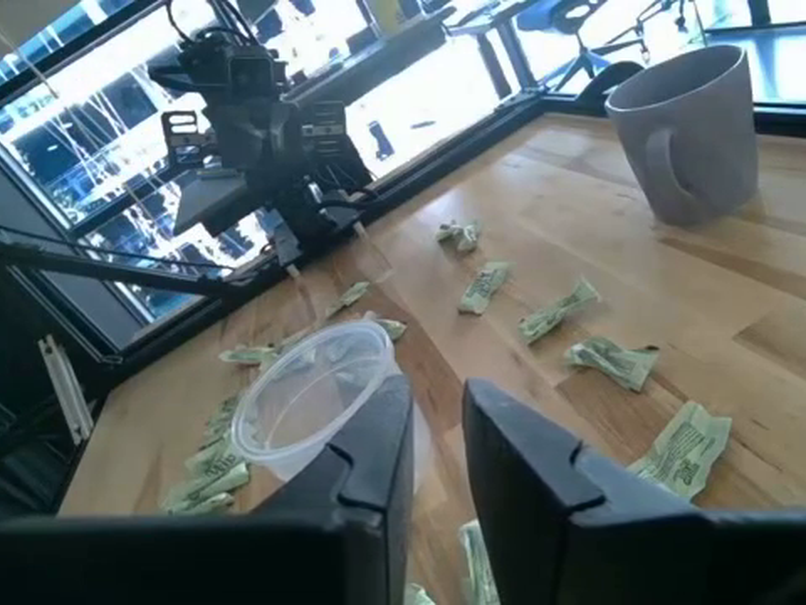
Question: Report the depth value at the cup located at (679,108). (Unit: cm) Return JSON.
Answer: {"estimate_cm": 33.7}

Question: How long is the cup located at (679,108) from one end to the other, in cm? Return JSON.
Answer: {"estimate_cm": 11.9}

